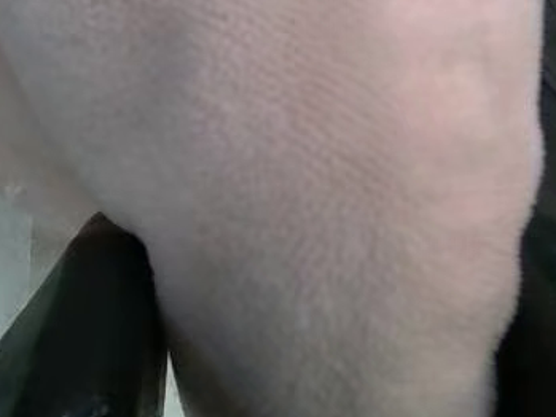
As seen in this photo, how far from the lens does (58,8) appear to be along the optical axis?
58 millimetres

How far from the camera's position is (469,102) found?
0.196ft

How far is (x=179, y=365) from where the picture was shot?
0.231ft

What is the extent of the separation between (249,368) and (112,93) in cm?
3.0

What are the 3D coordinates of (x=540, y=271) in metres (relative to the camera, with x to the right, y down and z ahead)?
(0.024, 0.006, 0.065)

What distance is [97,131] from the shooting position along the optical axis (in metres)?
0.061

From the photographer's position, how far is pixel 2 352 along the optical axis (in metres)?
0.058

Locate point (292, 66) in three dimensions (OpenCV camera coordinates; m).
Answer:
(0.001, -0.012, 0.056)

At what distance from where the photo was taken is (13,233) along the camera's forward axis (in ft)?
2.108

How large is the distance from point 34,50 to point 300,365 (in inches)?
1.55

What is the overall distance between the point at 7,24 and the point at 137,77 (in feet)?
0.050

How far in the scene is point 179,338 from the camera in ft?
0.219

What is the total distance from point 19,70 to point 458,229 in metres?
0.045

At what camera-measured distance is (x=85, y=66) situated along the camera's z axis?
59 mm

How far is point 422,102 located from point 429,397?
0.027 metres

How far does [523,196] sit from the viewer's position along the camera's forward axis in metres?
0.065

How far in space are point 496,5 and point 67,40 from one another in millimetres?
40

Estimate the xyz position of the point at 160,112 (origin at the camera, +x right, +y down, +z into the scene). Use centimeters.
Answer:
(-1.1, -0.9, 5.8)
